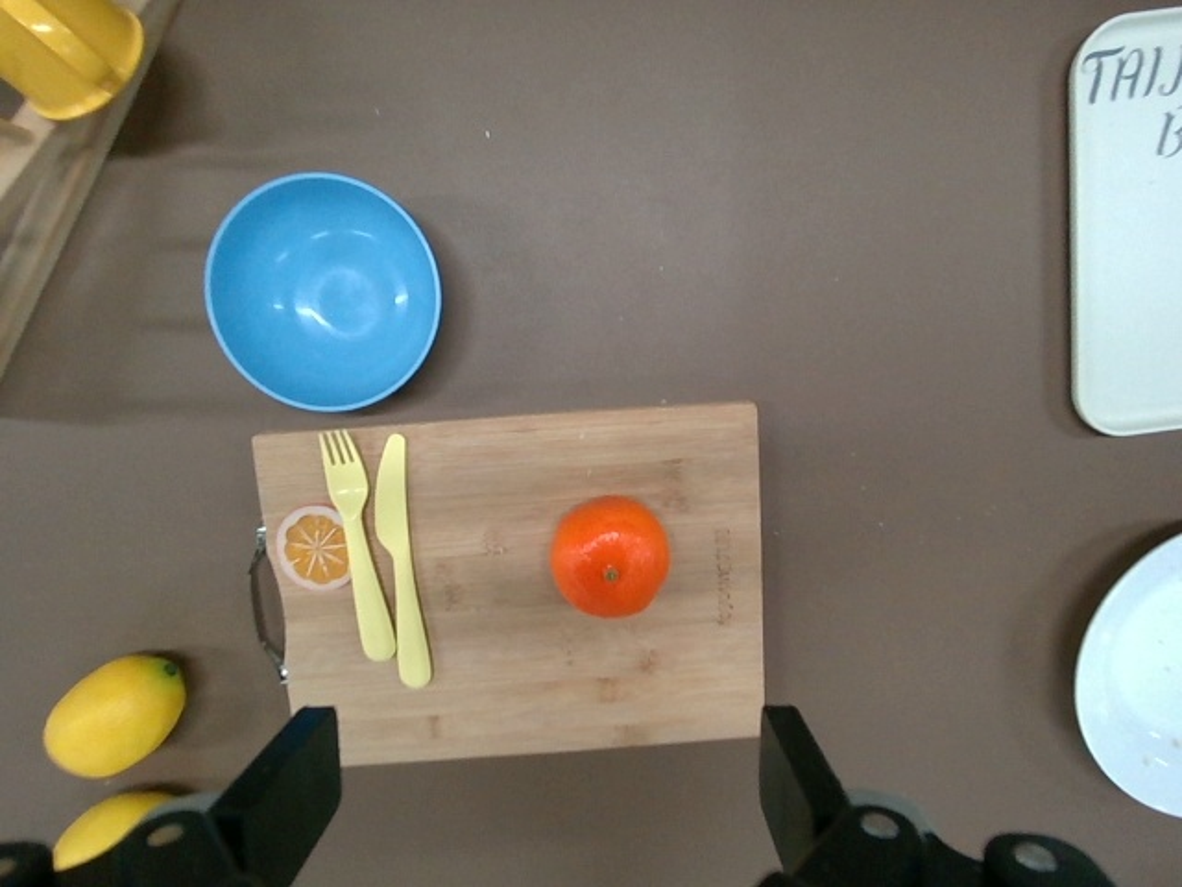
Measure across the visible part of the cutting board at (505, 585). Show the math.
Actual size ≈ 32.3 cm
Edge pixels: (281, 599), (760, 571)
Size in the image = √((760 - 281)² + (599 - 571)²) = 480 px
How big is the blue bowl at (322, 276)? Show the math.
Actual size ≈ 13.4 cm
Edge pixels: (236, 206), (407, 377)
Size in the image = √((407 - 236)² + (377 - 206)²) = 242 px
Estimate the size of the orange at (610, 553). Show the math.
Actual size ≈ 7.3 cm
Edge pixels: (610, 496), (610, 616)
Size in the image = 616 - 496 = 120 px
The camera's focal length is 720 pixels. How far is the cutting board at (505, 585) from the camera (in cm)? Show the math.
Distance from the camera = focal length × actual size / size in the image = 720 × 32.3 / 480 = 48.4 cm
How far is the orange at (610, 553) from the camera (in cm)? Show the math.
Distance from the camera = focal length × actual size / size in the image = 720 × 7.3 / 120 = 43.8 cm
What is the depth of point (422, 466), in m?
0.467
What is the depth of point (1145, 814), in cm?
53.7
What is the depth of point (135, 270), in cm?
45.5
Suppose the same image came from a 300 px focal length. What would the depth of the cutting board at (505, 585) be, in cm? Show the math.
Distance from the camera = focal length × actual size / size in the image = 300 × 32.3 / 480 = 20.2 cm
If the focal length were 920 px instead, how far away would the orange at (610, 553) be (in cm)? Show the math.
Distance from the camera = focal length × actual size / size in the image = 920 × 7.3 / 120 = 56.0 cm
